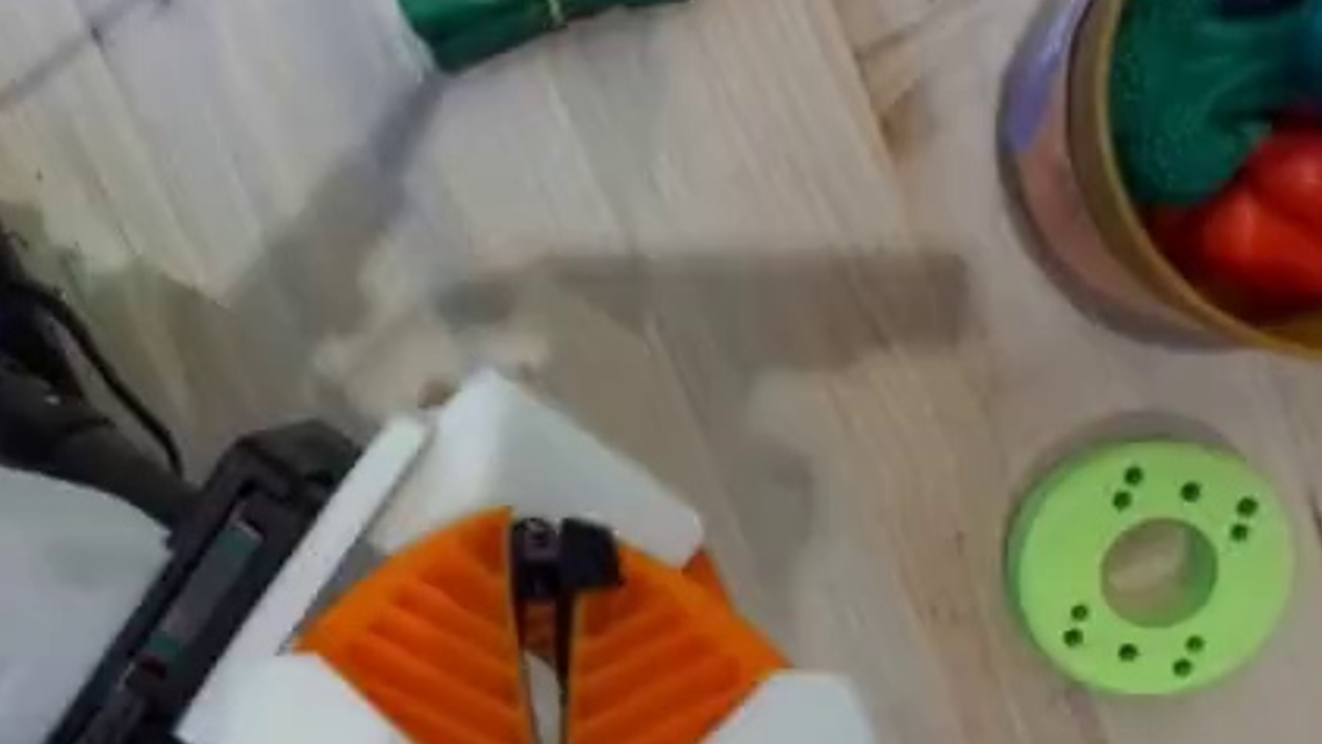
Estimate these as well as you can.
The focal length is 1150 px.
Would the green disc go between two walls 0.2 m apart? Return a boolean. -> true
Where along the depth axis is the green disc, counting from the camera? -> roughly 0.385 m
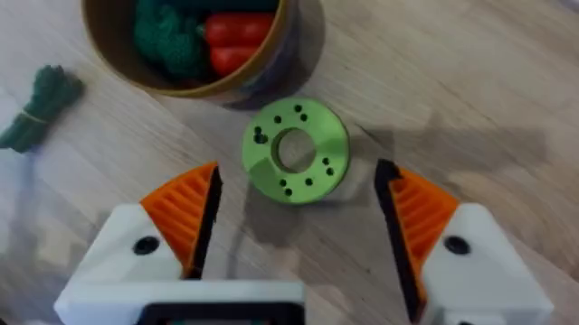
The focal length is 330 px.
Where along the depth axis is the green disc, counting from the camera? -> roughly 0.271 m
